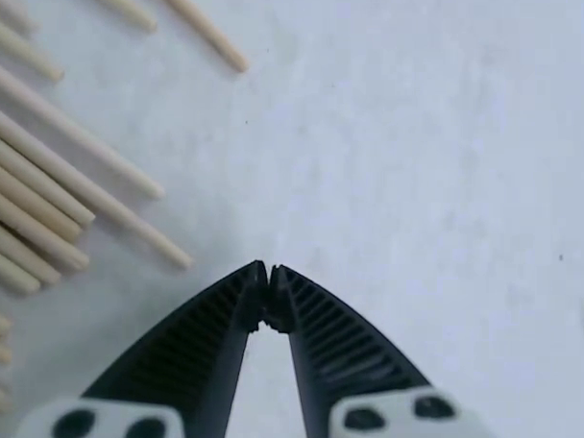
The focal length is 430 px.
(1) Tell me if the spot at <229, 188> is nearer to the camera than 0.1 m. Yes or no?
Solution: no
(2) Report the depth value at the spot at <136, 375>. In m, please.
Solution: 0.09
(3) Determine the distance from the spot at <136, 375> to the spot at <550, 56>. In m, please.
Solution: 0.22
